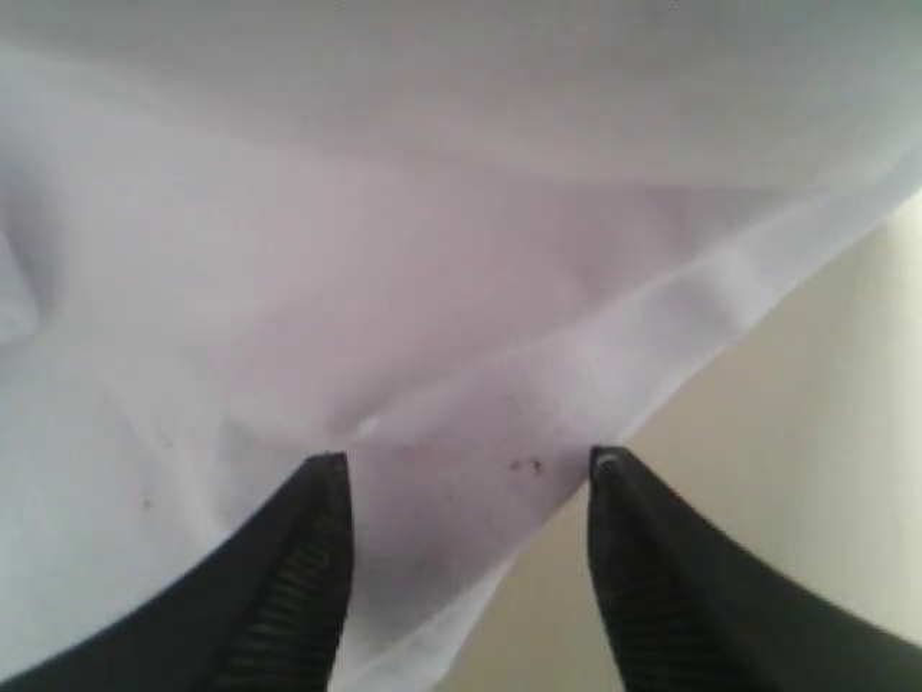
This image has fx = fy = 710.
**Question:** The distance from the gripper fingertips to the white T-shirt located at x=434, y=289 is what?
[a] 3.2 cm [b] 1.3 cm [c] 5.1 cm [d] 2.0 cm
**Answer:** c

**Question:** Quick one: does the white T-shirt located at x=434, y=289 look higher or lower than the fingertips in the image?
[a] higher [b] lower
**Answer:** a

